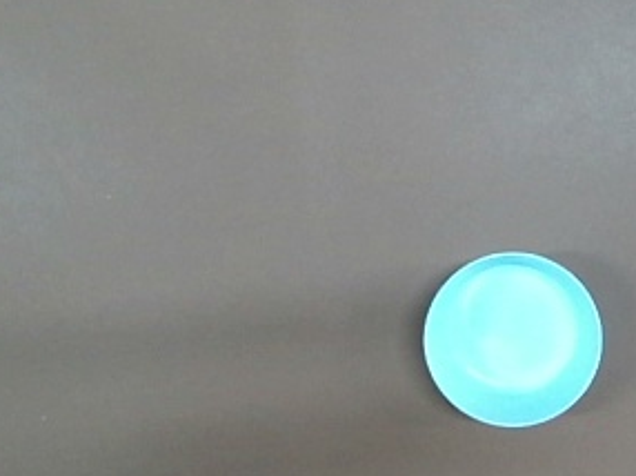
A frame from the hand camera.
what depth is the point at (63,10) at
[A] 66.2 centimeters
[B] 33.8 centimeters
A
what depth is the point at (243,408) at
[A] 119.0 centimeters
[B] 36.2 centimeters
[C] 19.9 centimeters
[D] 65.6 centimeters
D
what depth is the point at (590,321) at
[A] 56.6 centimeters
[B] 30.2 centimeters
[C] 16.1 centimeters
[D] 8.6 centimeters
A
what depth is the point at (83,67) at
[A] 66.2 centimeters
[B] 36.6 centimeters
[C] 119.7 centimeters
A
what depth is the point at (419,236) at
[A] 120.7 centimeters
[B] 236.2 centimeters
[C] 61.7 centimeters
C
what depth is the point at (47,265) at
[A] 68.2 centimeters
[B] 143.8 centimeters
A
